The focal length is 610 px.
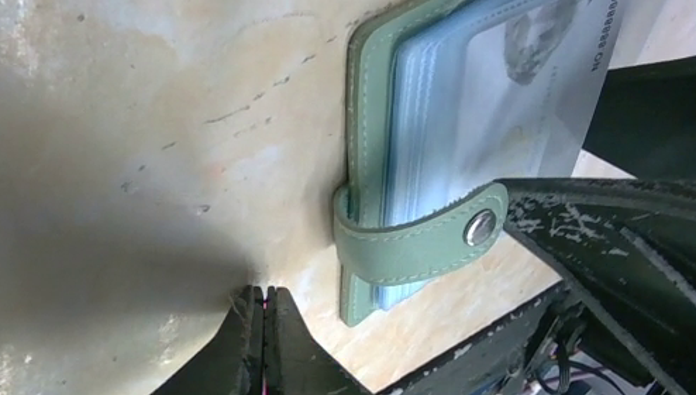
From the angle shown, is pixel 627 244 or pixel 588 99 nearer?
pixel 627 244

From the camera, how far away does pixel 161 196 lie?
0.358 ft

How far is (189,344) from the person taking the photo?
14.0cm

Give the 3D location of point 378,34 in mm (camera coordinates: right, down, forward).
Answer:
(6, -33, 127)

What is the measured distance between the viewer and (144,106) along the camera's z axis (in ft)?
0.32

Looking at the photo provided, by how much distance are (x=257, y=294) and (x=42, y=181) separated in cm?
6.4

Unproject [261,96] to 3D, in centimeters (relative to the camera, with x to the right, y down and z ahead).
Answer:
(-1.7, -1.9, 11.6)

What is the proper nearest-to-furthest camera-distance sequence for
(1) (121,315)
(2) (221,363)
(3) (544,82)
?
(2) (221,363)
(1) (121,315)
(3) (544,82)

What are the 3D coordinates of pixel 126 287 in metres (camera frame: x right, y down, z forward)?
(-0.043, 0.017, 0.114)

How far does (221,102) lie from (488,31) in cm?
6.9

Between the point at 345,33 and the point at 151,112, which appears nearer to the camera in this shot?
the point at 151,112

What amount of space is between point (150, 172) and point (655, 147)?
0.16 m

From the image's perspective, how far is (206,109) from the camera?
107 millimetres

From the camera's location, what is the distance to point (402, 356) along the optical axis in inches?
10.33

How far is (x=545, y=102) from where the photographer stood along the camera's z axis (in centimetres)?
18.0

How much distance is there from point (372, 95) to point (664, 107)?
10.3 cm

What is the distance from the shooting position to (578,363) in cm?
49.9

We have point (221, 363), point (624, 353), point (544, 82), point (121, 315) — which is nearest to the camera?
point (221, 363)

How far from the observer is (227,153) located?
11.7 centimetres

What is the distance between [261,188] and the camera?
13.0 centimetres

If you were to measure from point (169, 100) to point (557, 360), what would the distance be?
1.313 feet

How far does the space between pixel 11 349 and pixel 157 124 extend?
0.05 metres
